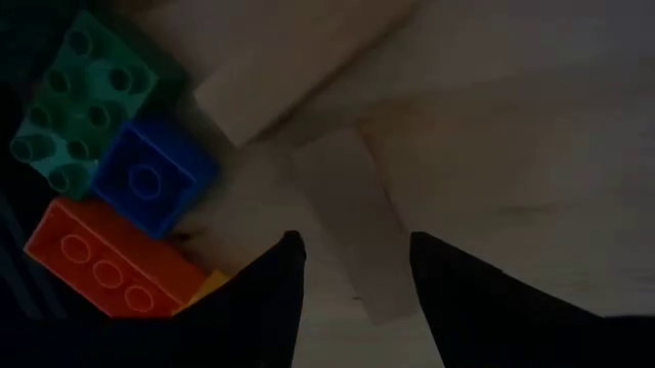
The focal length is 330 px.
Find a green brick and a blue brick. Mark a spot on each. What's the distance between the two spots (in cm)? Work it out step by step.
Green brick: at (88, 97), depth ~ 11.1 cm
Blue brick: at (151, 184), depth ~ 12.1 cm
Gap across the image ~ 3.4 cm
Depth gap = 12.1 - 11.1 = 1.0 cm
Total distance = sqrt(gap across the image**2 + depth gap**2) = sqrt(3.4**2 + 1.0**2) = 3.5 cm
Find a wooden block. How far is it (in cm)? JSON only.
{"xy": [297, 62], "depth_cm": 10.8}
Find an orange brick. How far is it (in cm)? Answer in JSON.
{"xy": [111, 260], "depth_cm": 13.1}
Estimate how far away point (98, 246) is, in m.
0.132
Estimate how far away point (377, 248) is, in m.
0.138
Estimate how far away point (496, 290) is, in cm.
6.5
